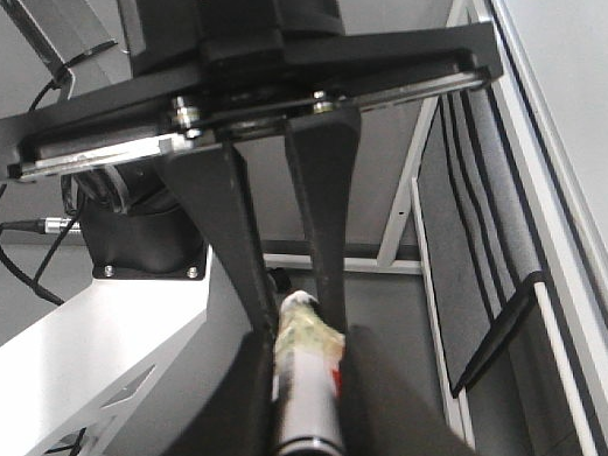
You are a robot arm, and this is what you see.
Compared with point column 439, row 244, point column 296, row 282 is farther from the lens by 54.1 centimetres.
By my estimate, point column 30, row 451 is 47.2 centimetres from the camera.
Of point column 533, row 68 and point column 369, row 218, the camera is farther from point column 369, row 218.
